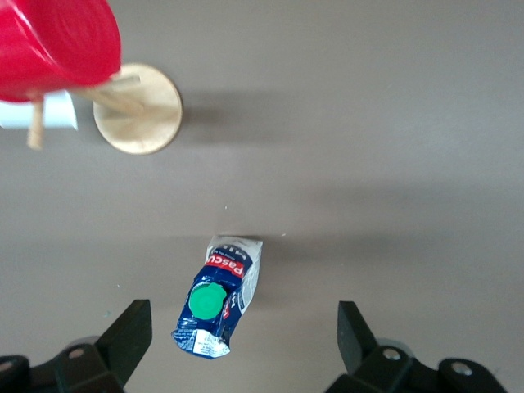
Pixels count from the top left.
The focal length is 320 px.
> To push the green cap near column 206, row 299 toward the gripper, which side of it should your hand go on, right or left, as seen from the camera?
left
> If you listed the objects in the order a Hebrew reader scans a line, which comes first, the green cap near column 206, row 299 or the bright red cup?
the green cap
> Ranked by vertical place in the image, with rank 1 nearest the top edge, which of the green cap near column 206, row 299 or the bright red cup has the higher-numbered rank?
the green cap
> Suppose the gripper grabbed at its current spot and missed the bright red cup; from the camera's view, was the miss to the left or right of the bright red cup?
right
